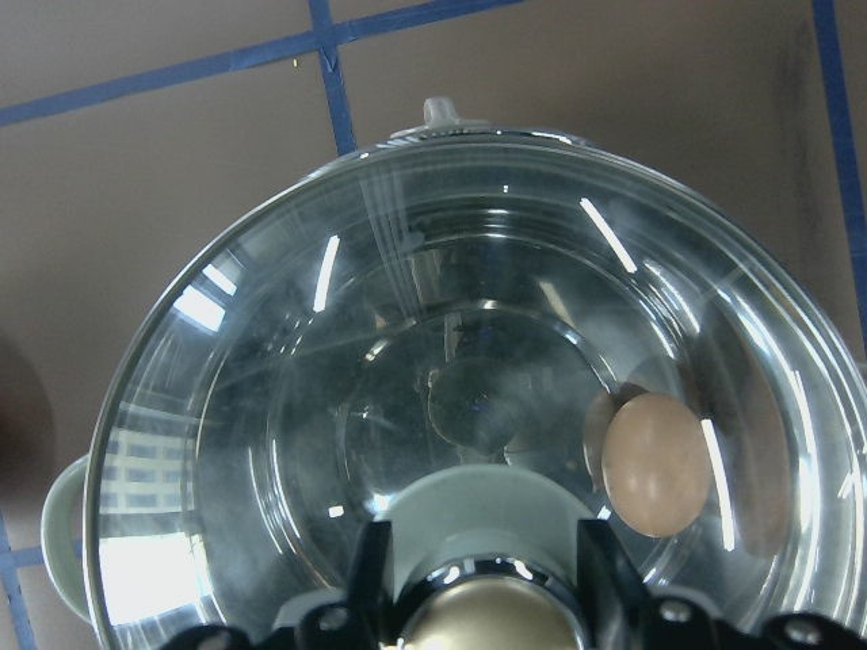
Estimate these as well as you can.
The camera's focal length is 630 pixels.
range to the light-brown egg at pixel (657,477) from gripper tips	117 millimeters
